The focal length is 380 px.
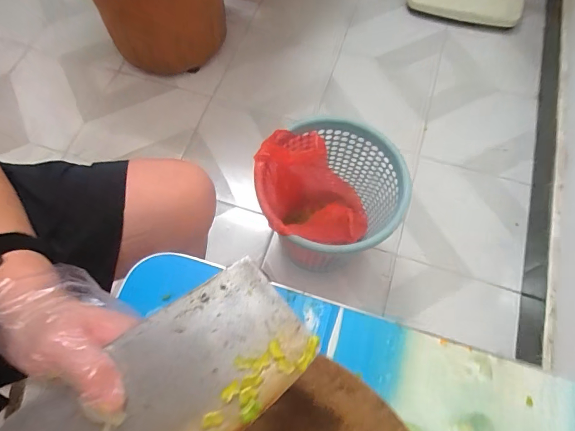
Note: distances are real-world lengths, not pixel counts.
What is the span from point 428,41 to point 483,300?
79.6cm

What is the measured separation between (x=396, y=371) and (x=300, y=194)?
549 millimetres

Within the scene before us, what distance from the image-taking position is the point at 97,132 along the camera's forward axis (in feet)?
3.344

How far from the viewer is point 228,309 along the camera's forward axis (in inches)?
10.30

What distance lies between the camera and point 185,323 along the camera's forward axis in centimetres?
25.7

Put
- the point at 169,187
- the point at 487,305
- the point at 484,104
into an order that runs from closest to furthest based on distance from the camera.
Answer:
1. the point at 169,187
2. the point at 487,305
3. the point at 484,104

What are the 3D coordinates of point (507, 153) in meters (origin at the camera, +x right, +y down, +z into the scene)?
(0.577, -0.161, 1.002)

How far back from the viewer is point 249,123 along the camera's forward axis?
101.1 centimetres

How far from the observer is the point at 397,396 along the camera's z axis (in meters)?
0.362

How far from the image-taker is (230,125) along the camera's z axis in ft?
3.376

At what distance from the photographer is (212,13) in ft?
3.126

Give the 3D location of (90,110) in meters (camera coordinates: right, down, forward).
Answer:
(-0.535, -0.285, 1.041)

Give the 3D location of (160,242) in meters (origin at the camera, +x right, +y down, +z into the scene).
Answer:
(-0.139, 0.029, 0.417)

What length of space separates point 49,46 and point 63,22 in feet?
0.285

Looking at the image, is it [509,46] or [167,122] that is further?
[509,46]

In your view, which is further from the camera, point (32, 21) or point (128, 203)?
point (32, 21)

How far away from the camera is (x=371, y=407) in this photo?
31.0 centimetres

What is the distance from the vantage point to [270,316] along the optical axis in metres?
0.262

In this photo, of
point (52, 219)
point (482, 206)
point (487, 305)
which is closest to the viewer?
point (52, 219)

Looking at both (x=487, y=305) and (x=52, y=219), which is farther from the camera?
(x=487, y=305)

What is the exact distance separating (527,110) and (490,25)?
1.167ft

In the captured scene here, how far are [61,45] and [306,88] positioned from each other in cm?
78.2

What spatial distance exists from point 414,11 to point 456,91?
0.318m
